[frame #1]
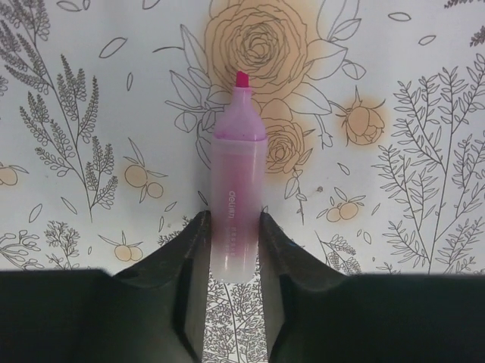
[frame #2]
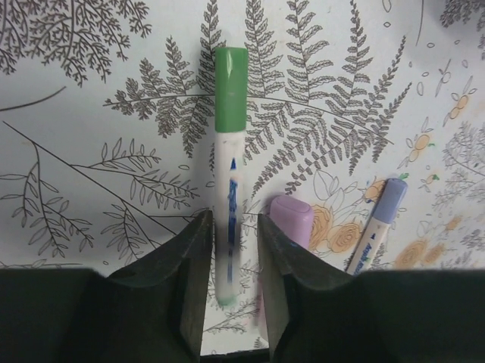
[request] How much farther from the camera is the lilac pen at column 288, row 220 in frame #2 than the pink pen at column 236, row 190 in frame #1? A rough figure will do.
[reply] 3 centimeters
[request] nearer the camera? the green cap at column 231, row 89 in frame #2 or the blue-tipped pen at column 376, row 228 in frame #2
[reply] the green cap
